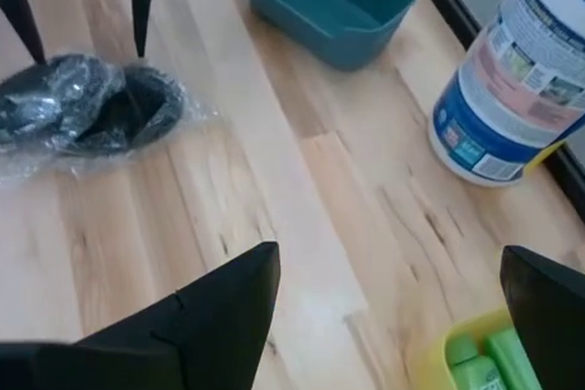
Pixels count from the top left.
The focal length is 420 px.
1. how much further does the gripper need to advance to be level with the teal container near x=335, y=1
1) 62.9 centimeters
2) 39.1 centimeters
2
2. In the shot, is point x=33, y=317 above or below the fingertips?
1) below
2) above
1
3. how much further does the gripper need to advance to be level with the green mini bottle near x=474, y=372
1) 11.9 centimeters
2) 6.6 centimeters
1
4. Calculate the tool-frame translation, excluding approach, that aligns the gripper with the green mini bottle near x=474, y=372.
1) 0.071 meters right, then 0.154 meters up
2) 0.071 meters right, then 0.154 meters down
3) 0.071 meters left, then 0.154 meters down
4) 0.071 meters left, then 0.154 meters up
2
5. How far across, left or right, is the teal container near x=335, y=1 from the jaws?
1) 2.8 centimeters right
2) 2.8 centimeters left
2
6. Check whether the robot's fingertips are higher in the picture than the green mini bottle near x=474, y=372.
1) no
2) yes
2
